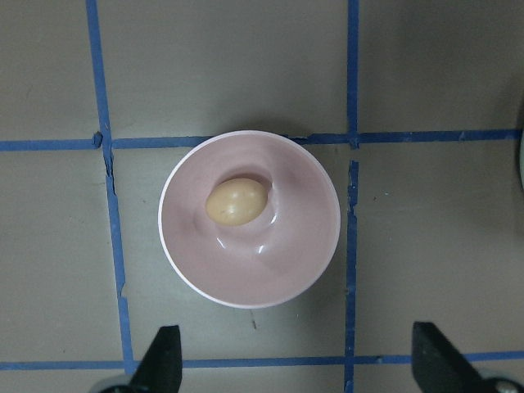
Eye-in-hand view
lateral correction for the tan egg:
left
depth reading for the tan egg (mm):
341
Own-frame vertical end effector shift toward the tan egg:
up
